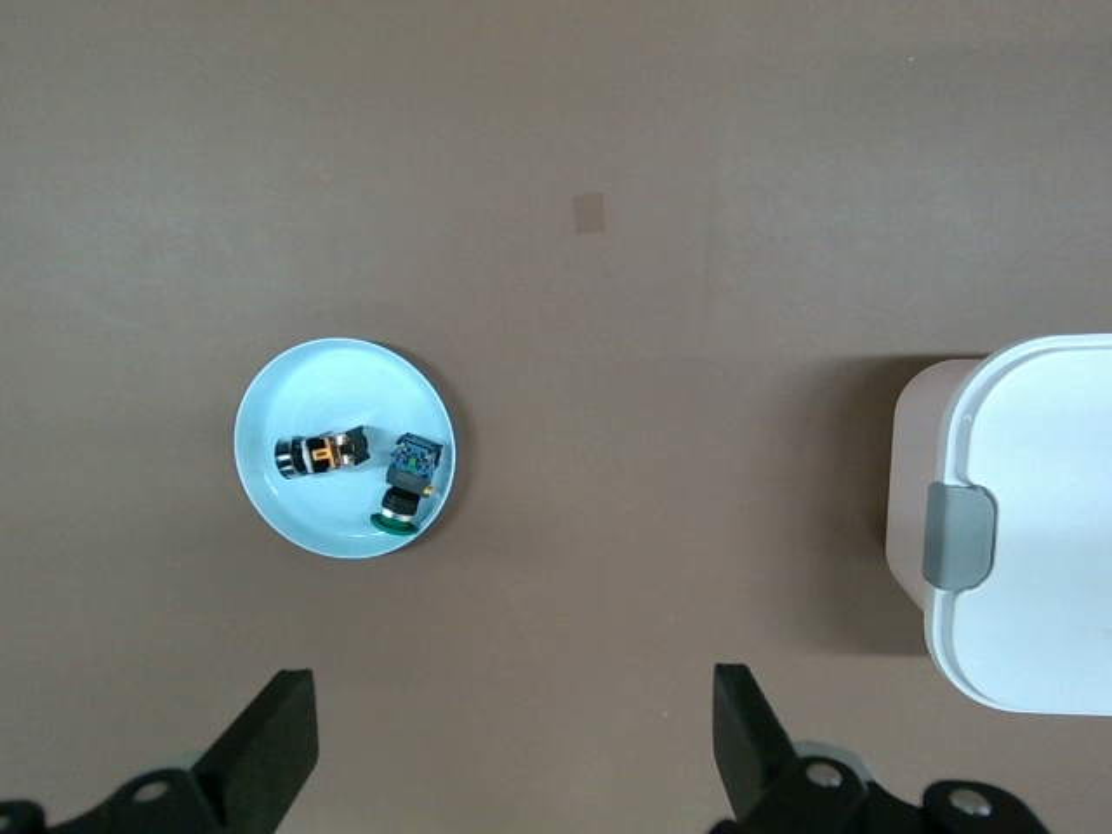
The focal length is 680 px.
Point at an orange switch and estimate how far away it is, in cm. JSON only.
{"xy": [322, 454], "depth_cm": 53.1}
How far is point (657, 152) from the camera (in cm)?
51.7
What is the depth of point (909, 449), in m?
0.491
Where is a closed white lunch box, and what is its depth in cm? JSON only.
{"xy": [1043, 522], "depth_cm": 40.1}
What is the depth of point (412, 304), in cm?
54.6
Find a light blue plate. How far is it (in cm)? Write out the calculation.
Position in the image: (329, 383)
Opposite edges: (264, 367), (425, 528)
Size in pixels = sqrt((425 - 264)^2 + (528 - 367)^2) = 228 px
Actual size: about 18.6 cm
Distance = focal length * actual size / size in pixels = 680 * 18.6 / 228 = 55.5 cm
